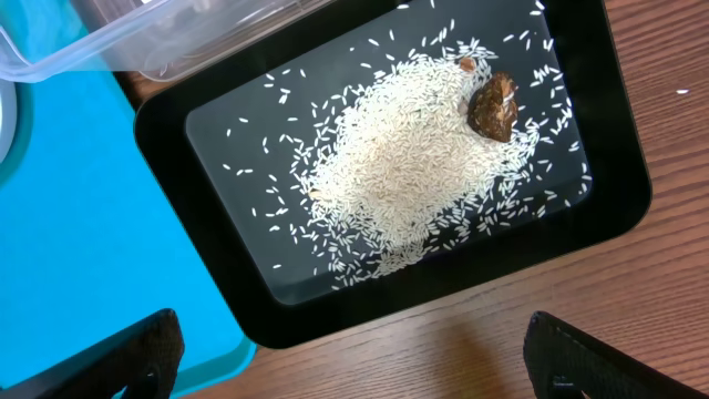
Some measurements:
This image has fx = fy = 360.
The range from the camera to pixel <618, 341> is 0.270 m.
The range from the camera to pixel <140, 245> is 0.283 m.
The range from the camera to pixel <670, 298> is 0.257 m.
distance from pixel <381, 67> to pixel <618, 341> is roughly 0.269 m
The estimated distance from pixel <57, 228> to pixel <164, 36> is 0.204 m.
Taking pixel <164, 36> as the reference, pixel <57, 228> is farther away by 0.102 m.
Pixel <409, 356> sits 0.289 m from the camera.
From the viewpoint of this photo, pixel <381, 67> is 0.232 m away.
